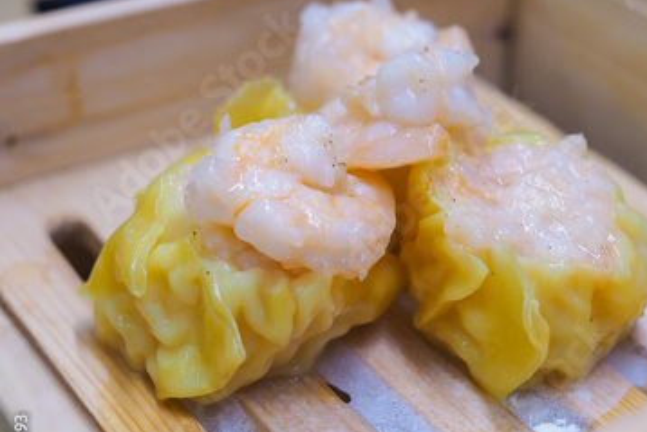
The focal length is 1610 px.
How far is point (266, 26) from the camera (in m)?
0.358
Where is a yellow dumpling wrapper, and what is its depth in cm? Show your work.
Pixel: (217, 302)
Opposite edges: (91, 281), (376, 317)
Span in pixels = sqrt((376 - 91)^2 + (317 - 281)^2) = 287 px
True span ≈ 4.8 cm
Depth = focal length * true span / span in pixels = 1610 * 4.8 / 287 = 26.9 cm
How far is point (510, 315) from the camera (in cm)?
27.1
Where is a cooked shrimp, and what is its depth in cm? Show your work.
Pixel: (293, 197)
Opposite edges: (201, 159), (389, 237)
Span in pixels = sqrt((389 - 201)^2 + (237 - 159)^2) = 204 px
True span ≈ 3.3 cm
Depth = focal length * true span / span in pixels = 1610 * 3.3 / 204 = 26.0 cm
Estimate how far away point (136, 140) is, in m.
0.351
